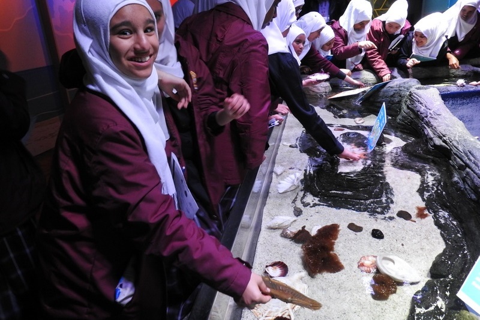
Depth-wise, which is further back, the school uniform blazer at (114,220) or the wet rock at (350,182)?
The farther one is the wet rock.
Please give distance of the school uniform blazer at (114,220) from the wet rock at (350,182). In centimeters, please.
approx 118.6 cm
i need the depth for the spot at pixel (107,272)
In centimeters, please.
That's 93.8 cm.
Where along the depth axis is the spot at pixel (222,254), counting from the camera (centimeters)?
The camera is 94.7 cm from the spot at pixel (222,254).
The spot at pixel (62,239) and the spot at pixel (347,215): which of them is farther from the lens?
The spot at pixel (347,215), it's more distant.
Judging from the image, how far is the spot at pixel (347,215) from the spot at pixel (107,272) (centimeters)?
My estimate is 99.2 cm.
